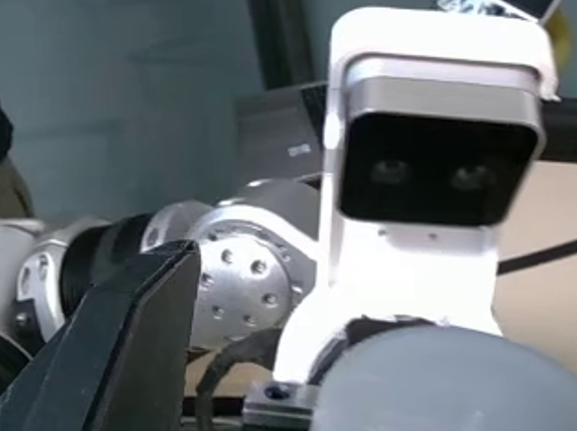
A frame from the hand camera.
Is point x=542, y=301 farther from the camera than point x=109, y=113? no
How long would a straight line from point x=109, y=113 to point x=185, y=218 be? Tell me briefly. Close to 85.0 cm.
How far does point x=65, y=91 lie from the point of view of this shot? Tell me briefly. Depth: 109.1 cm.
